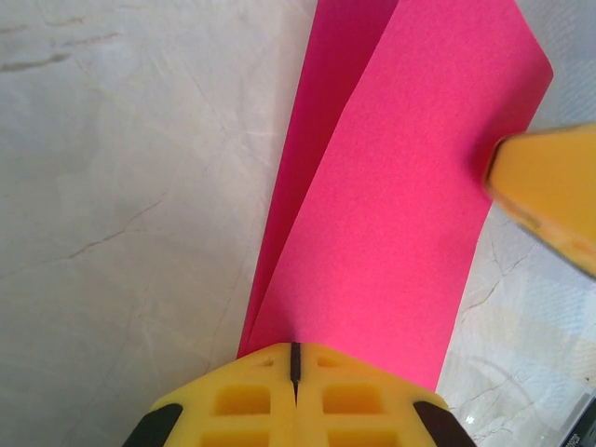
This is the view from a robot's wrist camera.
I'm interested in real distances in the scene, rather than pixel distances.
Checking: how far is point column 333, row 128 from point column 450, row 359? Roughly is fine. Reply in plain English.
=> Around 12 cm.
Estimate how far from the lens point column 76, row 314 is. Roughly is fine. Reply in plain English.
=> Point column 76, row 314 sits about 6 cm away.
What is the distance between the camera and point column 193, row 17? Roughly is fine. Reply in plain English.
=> Looks like 6 cm.
